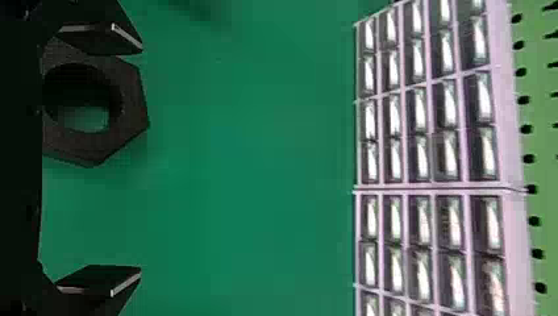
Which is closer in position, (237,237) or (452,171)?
(237,237)

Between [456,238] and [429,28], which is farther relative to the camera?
[429,28]

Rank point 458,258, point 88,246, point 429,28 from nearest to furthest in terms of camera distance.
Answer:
point 88,246
point 458,258
point 429,28

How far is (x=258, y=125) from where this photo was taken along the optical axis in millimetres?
389

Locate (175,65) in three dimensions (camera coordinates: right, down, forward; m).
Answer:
(-0.121, -0.110, 0.327)

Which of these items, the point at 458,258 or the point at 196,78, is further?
the point at 458,258

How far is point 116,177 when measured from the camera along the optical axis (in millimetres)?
279

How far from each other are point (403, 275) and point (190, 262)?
1.035 feet

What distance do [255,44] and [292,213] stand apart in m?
0.25

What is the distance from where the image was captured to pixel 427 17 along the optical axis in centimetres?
45.1

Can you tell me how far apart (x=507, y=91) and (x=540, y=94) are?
0.08 meters

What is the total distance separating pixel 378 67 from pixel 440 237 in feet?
0.98

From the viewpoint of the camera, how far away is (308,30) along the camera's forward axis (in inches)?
18.44

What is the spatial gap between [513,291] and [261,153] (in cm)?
35.9

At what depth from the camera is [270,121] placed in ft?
1.32

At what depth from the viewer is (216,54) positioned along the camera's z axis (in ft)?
1.18

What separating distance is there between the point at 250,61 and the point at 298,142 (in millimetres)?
135

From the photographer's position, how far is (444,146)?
1.339 feet

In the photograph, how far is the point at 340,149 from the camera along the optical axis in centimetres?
49.6

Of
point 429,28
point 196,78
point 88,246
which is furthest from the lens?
point 429,28

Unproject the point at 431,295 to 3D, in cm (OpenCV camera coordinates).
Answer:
(21.2, 19.0, 39.6)

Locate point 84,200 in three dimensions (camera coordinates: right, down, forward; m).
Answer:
(-0.182, 0.037, 0.262)

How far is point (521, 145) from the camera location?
1.526 ft
